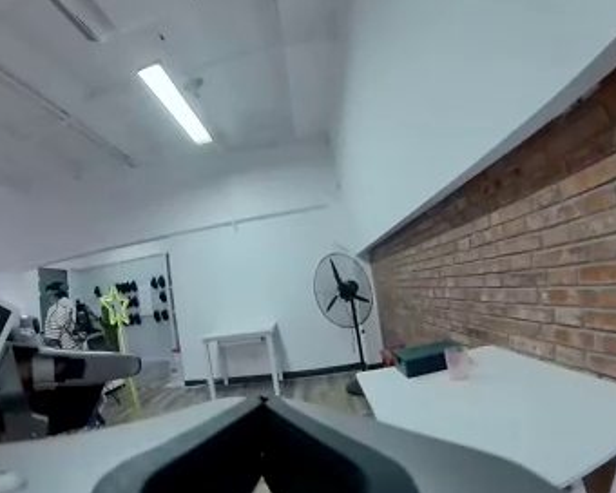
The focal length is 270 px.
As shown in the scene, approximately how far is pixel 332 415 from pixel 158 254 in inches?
165.78

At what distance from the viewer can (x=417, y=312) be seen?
1.908 meters

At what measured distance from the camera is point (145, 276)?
144.29 inches

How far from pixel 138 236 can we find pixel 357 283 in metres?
3.100

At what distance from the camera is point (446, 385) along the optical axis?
2.537 feet

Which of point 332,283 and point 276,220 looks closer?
point 332,283

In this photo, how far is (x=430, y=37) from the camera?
0.861m

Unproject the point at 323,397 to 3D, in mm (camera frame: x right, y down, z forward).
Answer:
(187, 1507, 2516)

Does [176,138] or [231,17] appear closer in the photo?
[231,17]

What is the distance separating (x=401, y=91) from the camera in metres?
1.236

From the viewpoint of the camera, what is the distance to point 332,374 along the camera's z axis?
3.232 meters

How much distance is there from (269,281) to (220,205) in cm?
122.4

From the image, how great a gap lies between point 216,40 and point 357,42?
1.250m

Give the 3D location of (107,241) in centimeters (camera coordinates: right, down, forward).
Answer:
(-304.7, -11.4, 351.9)

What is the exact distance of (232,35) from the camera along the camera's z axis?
1.978 m

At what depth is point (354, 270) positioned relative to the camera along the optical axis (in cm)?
284.6

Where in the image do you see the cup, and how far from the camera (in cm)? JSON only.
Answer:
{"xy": [455, 361], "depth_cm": 79.3}

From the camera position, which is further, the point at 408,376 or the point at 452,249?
the point at 452,249
